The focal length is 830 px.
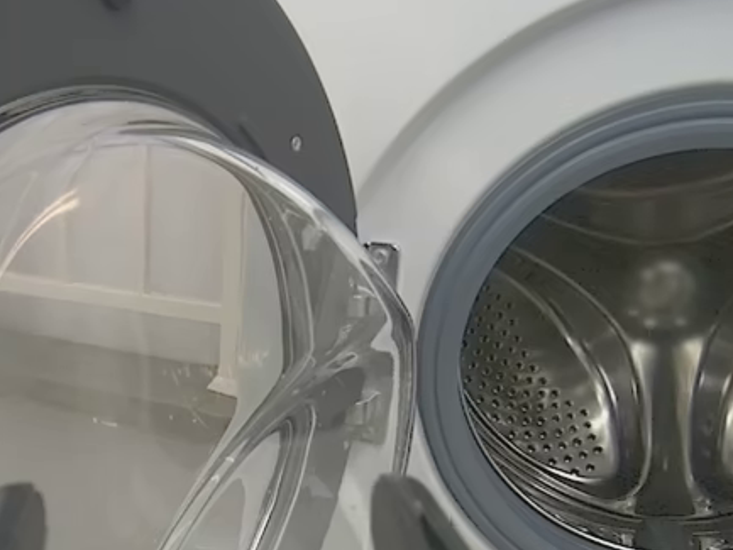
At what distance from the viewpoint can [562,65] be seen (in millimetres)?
542

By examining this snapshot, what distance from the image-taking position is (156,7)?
13.66 inches

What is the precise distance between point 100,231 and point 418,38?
0.981 ft

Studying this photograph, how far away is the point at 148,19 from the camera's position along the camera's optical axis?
0.342 m

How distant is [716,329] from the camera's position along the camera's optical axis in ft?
2.847

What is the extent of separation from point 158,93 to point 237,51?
5.8 centimetres

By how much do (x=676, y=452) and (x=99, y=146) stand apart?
2.550 ft

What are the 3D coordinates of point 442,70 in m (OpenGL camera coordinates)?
(0.045, 0.122, -0.544)

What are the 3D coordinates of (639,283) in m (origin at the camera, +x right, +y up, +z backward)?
(0.275, -0.014, -0.901)

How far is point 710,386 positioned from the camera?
88.0 centimetres

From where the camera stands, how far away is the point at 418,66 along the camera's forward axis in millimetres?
548

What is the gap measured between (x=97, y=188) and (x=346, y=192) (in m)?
0.222

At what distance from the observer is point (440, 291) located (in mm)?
579

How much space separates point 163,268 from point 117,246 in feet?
0.080

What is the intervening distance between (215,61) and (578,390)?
65.9cm

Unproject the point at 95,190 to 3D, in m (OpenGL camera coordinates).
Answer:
(-0.100, 0.031, -0.305)

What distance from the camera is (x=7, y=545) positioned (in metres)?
0.083

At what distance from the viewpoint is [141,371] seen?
32.5 cm
